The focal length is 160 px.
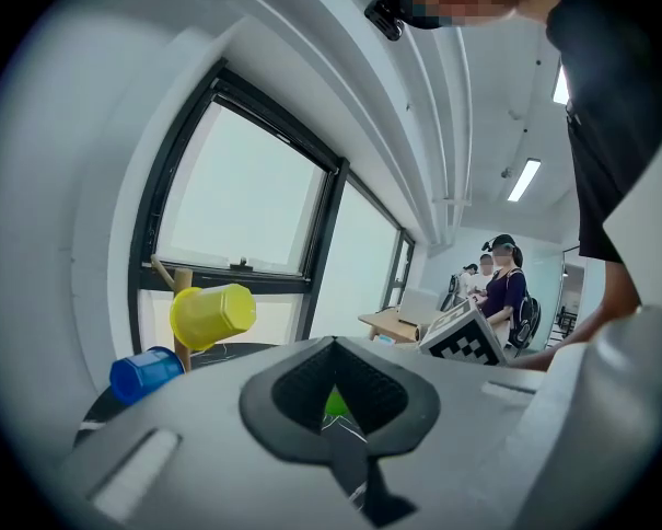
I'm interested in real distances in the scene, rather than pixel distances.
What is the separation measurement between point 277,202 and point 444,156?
1.286m

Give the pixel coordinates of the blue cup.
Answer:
(144, 375)

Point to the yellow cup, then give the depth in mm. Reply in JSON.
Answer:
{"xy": [212, 317], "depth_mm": 133}

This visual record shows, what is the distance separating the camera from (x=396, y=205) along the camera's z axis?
5.298ft

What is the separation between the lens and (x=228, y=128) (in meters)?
0.534

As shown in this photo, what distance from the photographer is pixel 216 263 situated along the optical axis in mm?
681

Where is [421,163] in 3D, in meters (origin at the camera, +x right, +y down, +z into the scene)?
(0.766, -0.850, 1.139)

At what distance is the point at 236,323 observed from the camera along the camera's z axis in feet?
0.460

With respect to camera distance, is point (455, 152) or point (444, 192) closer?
point (455, 152)

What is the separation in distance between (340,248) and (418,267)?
2429 mm

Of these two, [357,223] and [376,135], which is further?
[357,223]

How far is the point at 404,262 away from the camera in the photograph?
296.7cm

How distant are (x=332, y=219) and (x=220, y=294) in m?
0.972

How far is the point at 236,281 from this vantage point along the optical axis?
2.305 ft

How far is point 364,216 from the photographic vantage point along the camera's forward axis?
1544 mm

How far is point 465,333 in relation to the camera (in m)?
0.117

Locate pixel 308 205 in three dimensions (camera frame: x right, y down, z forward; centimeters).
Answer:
(-14.9, -38.2, 101.1)

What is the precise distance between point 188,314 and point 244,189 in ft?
2.431

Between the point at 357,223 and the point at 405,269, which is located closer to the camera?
the point at 357,223
